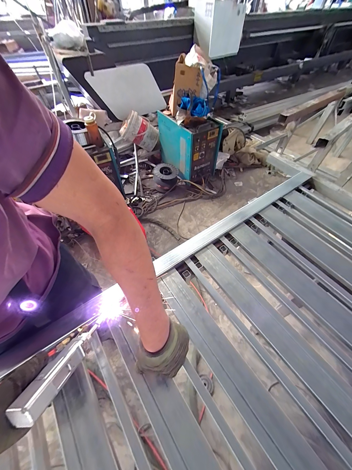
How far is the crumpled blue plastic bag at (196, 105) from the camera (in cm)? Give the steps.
Endpoints: (179, 104), (210, 111)
Actual size: about 26.4 cm
Size in pixels = sqrt((210 - 179)^2 + (111 - 104)^2) = 32 px
Focal length: about 180 px
Depth = focal length * actual size / size in pixels = 180 * 26.4 / 32 = 148.5 cm
